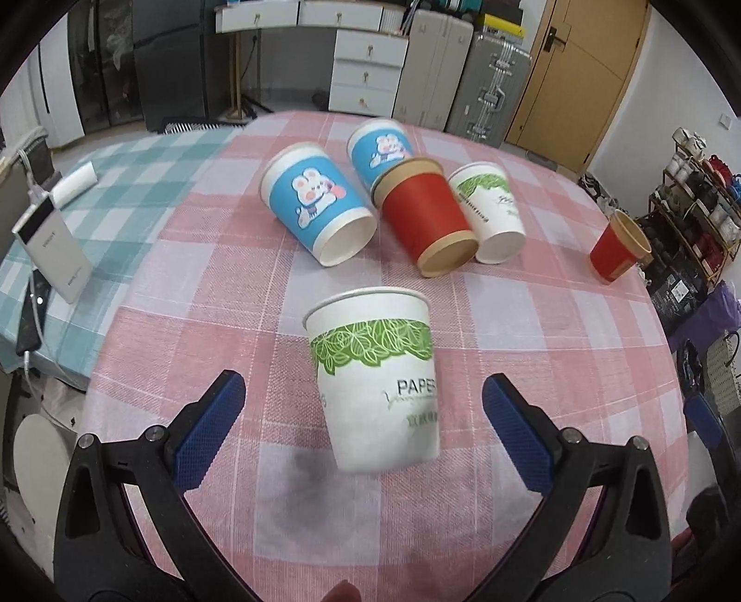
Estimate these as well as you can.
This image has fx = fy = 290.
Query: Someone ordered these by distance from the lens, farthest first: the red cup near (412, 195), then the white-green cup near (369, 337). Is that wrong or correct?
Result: Correct
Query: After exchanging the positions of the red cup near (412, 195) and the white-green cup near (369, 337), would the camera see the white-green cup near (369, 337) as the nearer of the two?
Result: No
